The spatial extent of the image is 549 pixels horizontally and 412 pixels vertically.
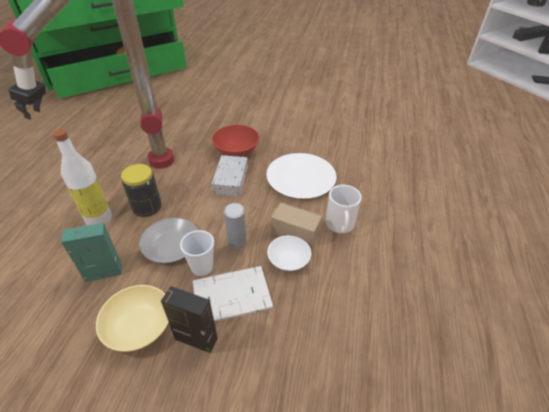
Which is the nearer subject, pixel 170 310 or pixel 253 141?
pixel 170 310

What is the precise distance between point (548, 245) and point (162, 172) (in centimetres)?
119.7

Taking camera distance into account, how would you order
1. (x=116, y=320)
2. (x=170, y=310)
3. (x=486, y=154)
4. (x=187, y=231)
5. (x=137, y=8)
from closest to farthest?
(x=170, y=310)
(x=116, y=320)
(x=187, y=231)
(x=486, y=154)
(x=137, y=8)

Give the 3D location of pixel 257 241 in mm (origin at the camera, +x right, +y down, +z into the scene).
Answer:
(-47, 101, 1065)

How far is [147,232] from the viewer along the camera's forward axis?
1057mm

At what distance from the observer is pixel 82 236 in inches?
33.93

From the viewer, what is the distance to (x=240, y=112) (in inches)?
61.39

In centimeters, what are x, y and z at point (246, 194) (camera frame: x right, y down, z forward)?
(-8.9, -3.7, 120.4)

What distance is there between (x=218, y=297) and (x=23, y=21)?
81.9cm

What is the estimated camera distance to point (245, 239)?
1039 mm

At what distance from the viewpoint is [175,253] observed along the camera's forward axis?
3.368 feet

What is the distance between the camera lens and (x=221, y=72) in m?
1.814

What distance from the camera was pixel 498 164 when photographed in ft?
4.363

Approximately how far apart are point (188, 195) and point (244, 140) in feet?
1.077

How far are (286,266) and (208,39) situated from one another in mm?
1594

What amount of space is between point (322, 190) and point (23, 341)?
87.7cm

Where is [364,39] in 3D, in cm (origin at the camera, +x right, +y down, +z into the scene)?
(50.7, -94.4, 213.2)

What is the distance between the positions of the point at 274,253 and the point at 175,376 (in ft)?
1.261

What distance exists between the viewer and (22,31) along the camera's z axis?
92.0cm

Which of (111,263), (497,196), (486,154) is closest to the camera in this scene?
(111,263)

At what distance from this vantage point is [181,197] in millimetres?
1189

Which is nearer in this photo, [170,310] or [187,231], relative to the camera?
[170,310]

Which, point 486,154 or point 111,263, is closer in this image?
point 111,263
